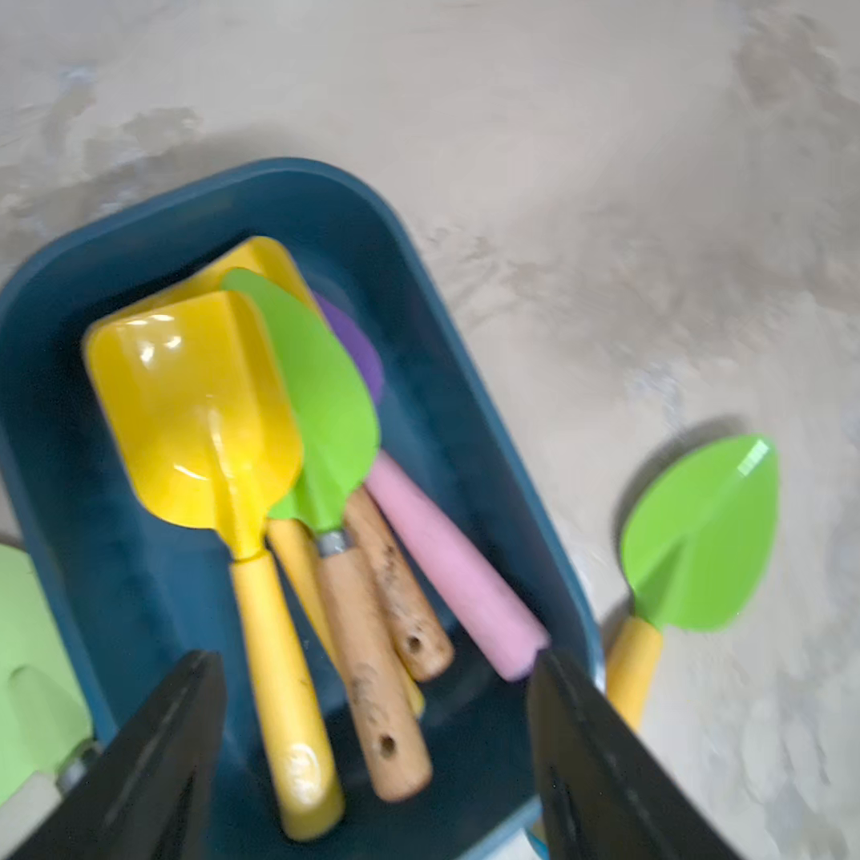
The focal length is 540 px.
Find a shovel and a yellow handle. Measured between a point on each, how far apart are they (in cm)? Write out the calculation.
Shovel: pixel (183, 367), depth ≈ 20.6 cm
Yellow handle: pixel (300, 757), depth ≈ 20.4 cm
Difference in the image plane ≈ 14.6 cm
Depth difference = 20.6 - 20.4 = 0.2 cm
Total distance = √(difference in the image plane² + depth difference²) = √(14.6² + 0.2²) = 14.6 cm
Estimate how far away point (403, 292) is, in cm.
22.9
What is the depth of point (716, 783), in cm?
26.0
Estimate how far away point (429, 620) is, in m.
0.23
